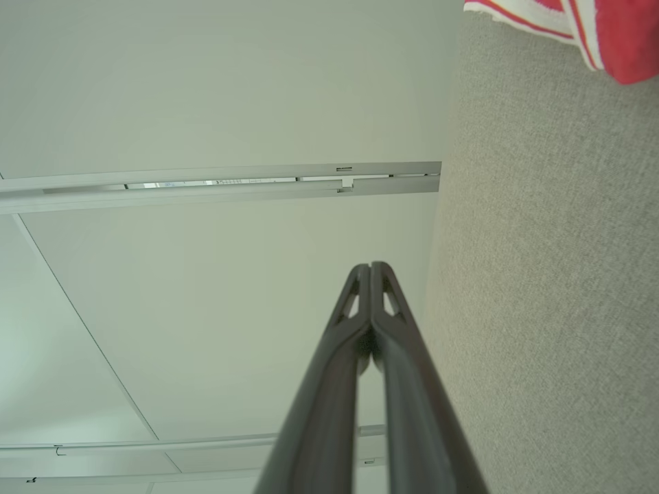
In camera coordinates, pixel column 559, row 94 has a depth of 17.7 centimetres.
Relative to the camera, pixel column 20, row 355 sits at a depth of 105.7 centimetres.
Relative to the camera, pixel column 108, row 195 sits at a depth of 77.5 centimetres.
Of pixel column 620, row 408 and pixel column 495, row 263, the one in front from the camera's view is pixel column 620, row 408.
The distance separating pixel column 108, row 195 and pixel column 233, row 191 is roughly 26.9 centimetres.
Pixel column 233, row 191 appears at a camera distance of 77.7 centimetres.
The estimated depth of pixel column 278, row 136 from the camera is 73.7 centimetres.
